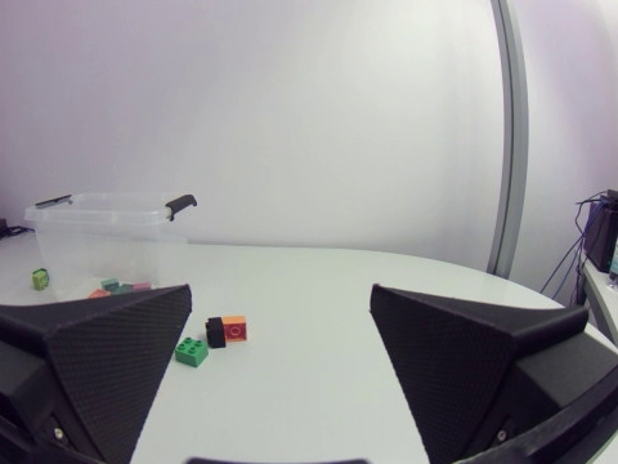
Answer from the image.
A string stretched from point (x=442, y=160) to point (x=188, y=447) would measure 88.4 cm.
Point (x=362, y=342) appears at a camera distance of 39.7 cm.
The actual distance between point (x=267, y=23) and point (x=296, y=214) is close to 54.9 cm.
